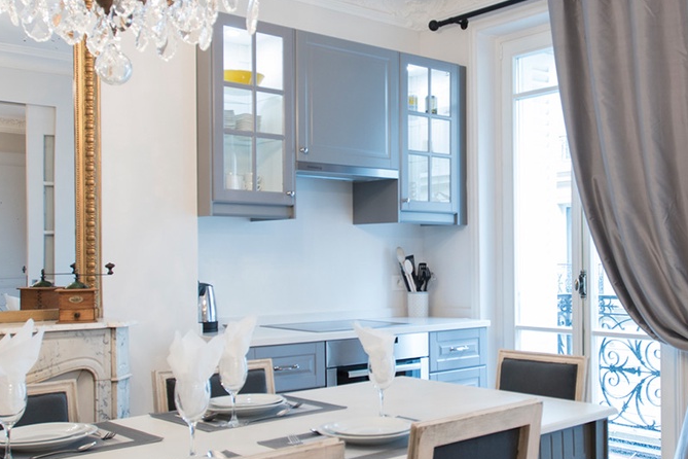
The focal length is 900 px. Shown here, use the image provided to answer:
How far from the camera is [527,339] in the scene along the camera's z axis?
4589 millimetres

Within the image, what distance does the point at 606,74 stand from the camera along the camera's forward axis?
12.3 ft

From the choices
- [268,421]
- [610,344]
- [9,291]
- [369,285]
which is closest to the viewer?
[268,421]

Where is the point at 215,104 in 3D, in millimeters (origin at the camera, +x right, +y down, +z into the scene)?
(-539, -545, 3928)

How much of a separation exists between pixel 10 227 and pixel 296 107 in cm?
138

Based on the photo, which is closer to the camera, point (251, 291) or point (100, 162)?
point (100, 162)

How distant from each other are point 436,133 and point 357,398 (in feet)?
7.12

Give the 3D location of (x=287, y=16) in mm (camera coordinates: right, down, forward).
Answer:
(-276, -1082, 4544)

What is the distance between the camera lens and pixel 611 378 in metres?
4.16

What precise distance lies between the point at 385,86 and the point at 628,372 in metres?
1.82

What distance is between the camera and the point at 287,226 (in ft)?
15.3

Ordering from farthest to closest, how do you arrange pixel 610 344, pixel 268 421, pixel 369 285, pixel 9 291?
1. pixel 369 285
2. pixel 610 344
3. pixel 9 291
4. pixel 268 421

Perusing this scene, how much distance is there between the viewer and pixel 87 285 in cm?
357

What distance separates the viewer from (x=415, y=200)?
4.61 metres

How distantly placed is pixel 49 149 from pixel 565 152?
2.32 metres

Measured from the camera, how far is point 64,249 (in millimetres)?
3560

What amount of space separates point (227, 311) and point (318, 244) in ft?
2.00

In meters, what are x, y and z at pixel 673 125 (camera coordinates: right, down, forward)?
(1.33, -0.42, 3.46)

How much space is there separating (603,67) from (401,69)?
1154 mm

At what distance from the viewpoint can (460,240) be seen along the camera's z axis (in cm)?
486

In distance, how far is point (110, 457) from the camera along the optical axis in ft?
7.12

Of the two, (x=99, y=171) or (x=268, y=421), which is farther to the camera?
(x=99, y=171)

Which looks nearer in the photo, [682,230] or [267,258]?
[682,230]
